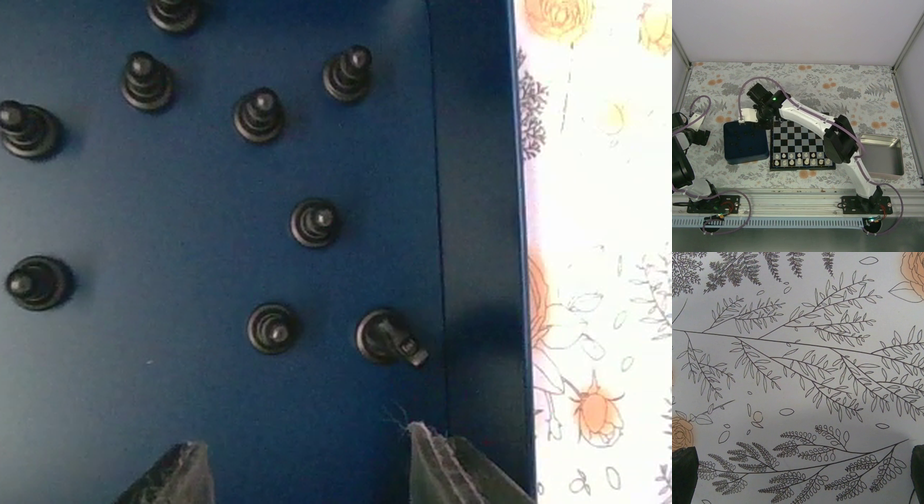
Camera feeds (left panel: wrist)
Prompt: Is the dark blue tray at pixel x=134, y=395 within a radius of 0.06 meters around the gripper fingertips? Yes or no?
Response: no

